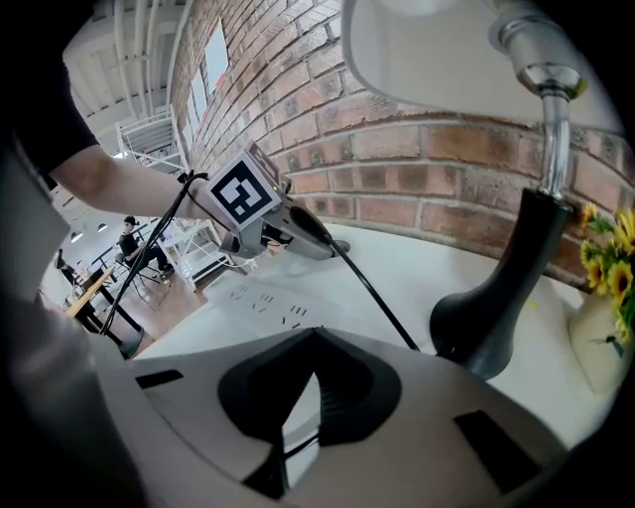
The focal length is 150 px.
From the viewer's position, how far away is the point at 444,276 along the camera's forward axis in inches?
6.35

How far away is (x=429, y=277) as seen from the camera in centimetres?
16.7

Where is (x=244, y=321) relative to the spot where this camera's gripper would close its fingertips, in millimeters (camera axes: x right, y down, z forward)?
(-71, 22, 35)

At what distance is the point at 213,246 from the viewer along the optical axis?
6.247ft

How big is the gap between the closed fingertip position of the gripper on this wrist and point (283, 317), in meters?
0.045

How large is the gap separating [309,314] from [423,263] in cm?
17.5

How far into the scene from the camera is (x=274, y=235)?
195mm

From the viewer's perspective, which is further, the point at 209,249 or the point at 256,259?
the point at 209,249

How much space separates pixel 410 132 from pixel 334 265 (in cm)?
23.5

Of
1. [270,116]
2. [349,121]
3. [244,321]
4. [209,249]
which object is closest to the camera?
[244,321]

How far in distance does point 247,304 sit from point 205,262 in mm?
1881

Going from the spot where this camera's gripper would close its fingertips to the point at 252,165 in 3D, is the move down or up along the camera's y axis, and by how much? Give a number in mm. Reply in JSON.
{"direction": "up", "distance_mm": 135}

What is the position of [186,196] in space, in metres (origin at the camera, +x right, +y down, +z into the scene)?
(-0.170, -0.072, 0.150)

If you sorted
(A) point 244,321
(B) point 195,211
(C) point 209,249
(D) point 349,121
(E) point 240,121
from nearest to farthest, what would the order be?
(A) point 244,321
(B) point 195,211
(D) point 349,121
(E) point 240,121
(C) point 209,249

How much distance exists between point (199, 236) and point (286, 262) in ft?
8.789

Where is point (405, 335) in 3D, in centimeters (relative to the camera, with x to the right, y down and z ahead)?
(8.2, 7.8, 11.7)

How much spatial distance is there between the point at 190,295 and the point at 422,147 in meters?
2.005

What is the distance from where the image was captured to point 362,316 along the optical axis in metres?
0.148

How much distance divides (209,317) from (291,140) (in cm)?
39.4

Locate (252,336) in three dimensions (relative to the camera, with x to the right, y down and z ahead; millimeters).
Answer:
(-71, 93, 144)

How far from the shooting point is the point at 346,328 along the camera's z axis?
13.9 cm

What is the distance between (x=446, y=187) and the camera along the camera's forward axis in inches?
6.72

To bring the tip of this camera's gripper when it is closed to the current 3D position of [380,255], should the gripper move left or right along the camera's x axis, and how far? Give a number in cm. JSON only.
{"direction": "right", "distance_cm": 10.8}

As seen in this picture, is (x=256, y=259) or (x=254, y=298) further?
(x=256, y=259)

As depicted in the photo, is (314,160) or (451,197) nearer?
(451,197)

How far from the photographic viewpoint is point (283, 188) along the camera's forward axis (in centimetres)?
19.0

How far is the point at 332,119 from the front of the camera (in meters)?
0.223
